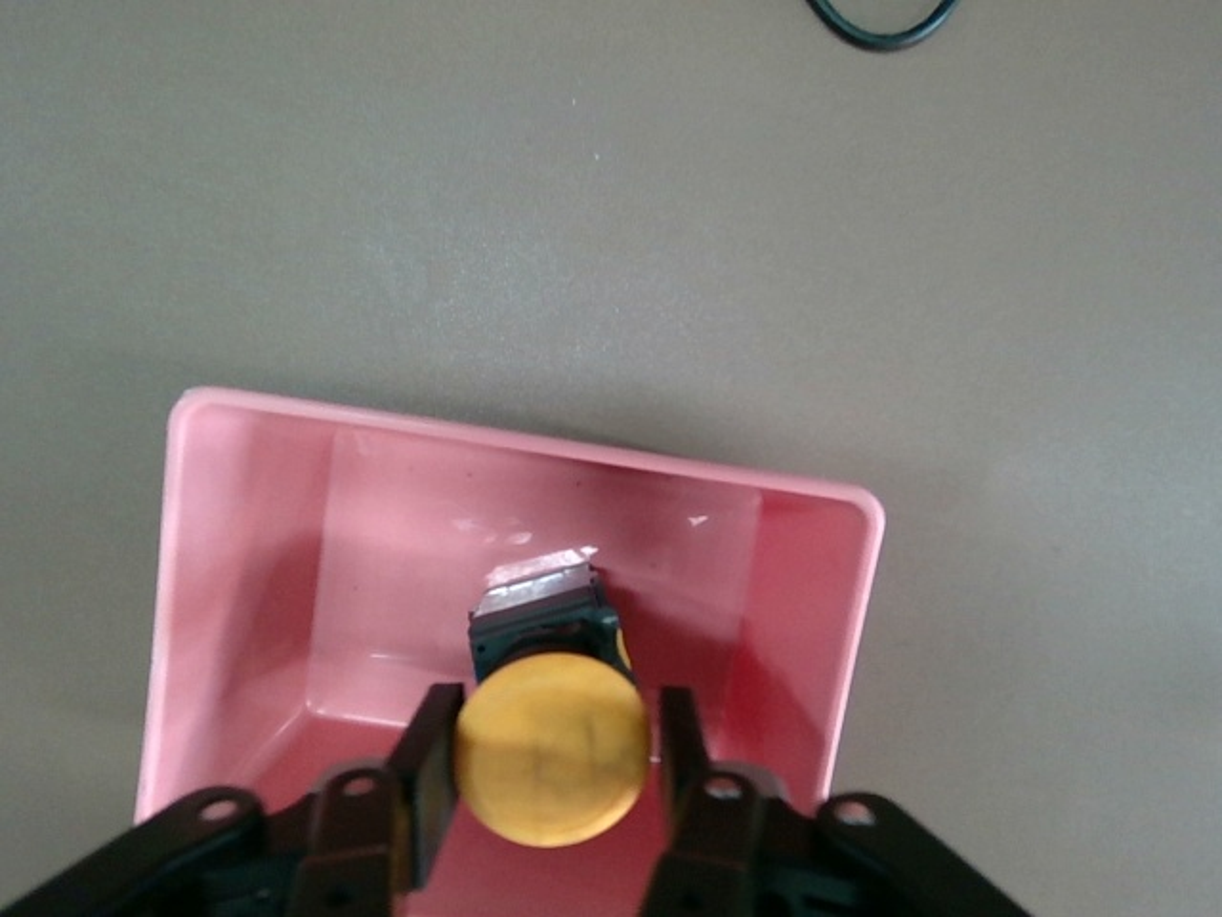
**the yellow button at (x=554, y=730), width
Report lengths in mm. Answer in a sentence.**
The width of the yellow button at (x=554, y=730) is 38 mm.

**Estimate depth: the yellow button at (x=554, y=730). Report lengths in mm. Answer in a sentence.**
The z-distance from the camera to the yellow button at (x=554, y=730) is 143 mm.

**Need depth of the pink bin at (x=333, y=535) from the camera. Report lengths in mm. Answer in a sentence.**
The estimated depth of the pink bin at (x=333, y=535) from the camera is 214 mm.

